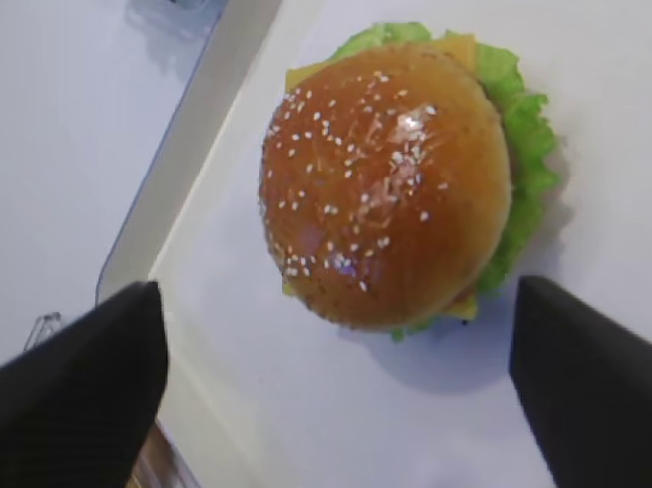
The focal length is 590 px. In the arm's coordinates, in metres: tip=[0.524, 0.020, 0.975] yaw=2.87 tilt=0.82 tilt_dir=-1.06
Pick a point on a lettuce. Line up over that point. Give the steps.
Lettuce: at (530, 145)
Where the gripper would land: (529, 327)
Error right in the picture ~ 0.012 m
Error up in the picture ~ 0.060 m
Picture right, in the arm's axes = (cos(yaw), sin(yaw)) = (cos(2.87), sin(2.87)) = (-0.963, 0.268)
Picture up, in the arm's axes = (-sin(yaw), cos(yaw)) = (-0.268, -0.963)
Move = error right * picture right + error up * picture up = 0.012 * (-0.963, 0.268) + 0.060 * (-0.268, -0.963) = (-0.028, -0.055) m
New position = tip + move = (0.524, 0.020) + (-0.028, -0.055) = (0.496, -0.035) m
Distance to move = sqrt((-0.028)**2 + (-0.055)**2) = 0.062 m
Already lined up (within 0.02 m)? 0.062 >= 0.02, so no
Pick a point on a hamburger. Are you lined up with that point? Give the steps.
Hamburger: at (386, 199)
Where the gripper would land: (529, 327)
Error right in the picture ~ -0.009 m
Error up in the picture ~ 0.036 m
Picture right, in the arm's axes = (cos(yaw), sin(yaw)) = (cos(2.87), sin(2.87)) = (-0.963, 0.268)
Picture up, in the arm's axes = (-sin(yaw), cos(yaw)) = (-0.268, -0.963)
Move = error right * picture right + error up * picture up = -0.009 * (-0.963, 0.268) + 0.036 * (-0.268, -0.963) = (-0.001, -0.037) m
New position = tip + move = (0.524, 0.020) + (-0.001, -0.037) = (0.523, -0.017) m
Distance to move = sqrt((-0.001)**2 + (-0.037)**2) = 0.037 m
Lined up (within 0.02 m)? 0.037 >= 0.02, so no
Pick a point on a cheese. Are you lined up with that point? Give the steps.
Cheese: at (458, 47)
Where the gripper would land: (529, 327)
Error right in the picture ~ -0.001 m
Error up in the picture ~ 0.091 m
Picture right, in the arm's axes = (cos(yaw), sin(yaw)) = (cos(2.87), sin(2.87)) = (-0.963, 0.268)
Picture up, in the arm's axes = (-sin(yaw), cos(yaw)) = (-0.268, -0.963)
Move = error right * picture right + error up * picture up = -0.001 * (-0.963, 0.268) + 0.091 * (-0.268, -0.963) = (-0.023, -0.088) m
New position = tip + move = (0.524, 0.020) + (-0.023, -0.088) = (0.501, -0.068) m
Distance to move = sqrt((-0.023)**2 + (-0.088)**2) = 0.091 m
Lined up (within 0.02 m)? 0.091 >= 0.02, so no
